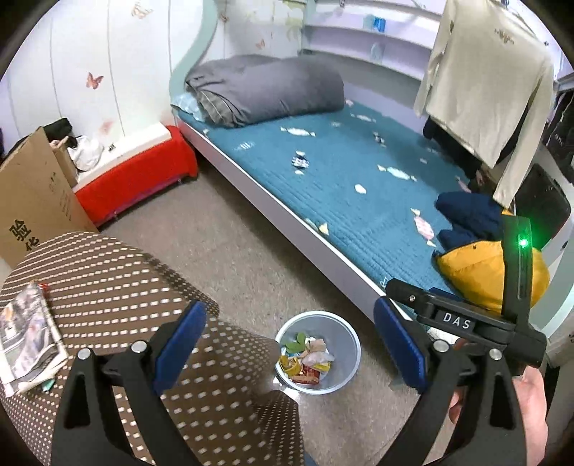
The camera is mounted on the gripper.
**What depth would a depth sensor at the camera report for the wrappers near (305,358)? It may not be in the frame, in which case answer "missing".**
27.2 in

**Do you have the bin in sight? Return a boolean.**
true

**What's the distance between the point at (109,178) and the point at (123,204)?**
8.0 in

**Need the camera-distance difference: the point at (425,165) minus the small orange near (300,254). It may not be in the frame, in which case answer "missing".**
missing

